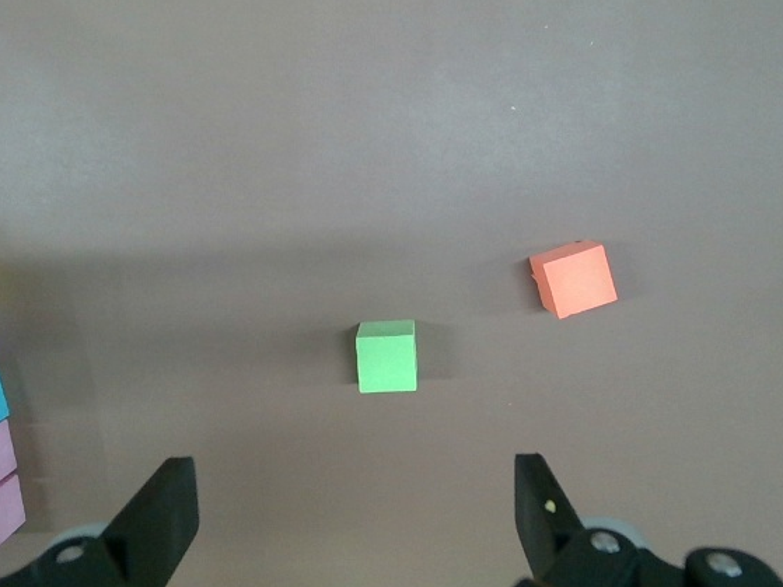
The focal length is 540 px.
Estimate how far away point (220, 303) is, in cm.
60.6
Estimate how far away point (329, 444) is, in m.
0.63
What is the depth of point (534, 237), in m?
0.59
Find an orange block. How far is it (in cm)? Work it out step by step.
Location: (572, 273)
Edge pixels: (539, 289), (608, 267)
Size in pixels = √((608 − 539)² + (289 − 267)²) = 72 px
Physical size ≈ 7.1 cm
Distance from the camera = focal length × physical size / size in pixels = 540 × 7.1 / 72 = 53.2 cm
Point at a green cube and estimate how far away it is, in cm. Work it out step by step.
Location: (384, 343)
Edge pixels: (385, 321), (388, 391)
Size in pixels = √((388 − 385)² + (391 − 321)²) = 70 px
Physical size ≈ 7.5 cm
Distance from the camera = focal length × physical size / size in pixels = 540 × 7.5 / 70 = 57.9 cm
